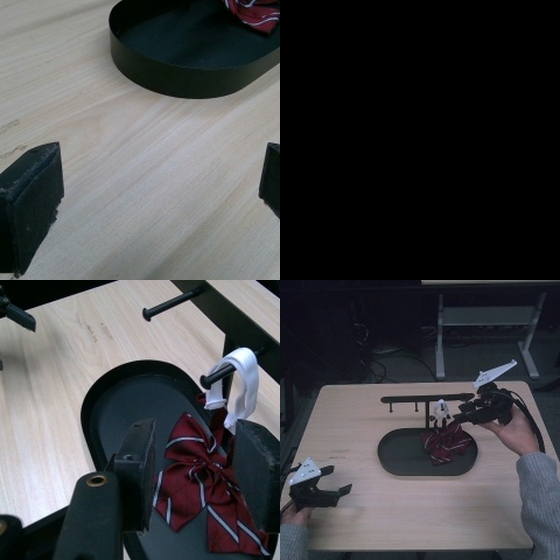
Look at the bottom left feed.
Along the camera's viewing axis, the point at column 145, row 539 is 0.263 metres out.
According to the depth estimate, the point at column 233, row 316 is 0.146 metres from the camera.
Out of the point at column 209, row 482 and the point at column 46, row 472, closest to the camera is the point at column 209, row 482.
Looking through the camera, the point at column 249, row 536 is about 0.234 metres away.
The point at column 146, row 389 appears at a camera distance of 0.368 metres.
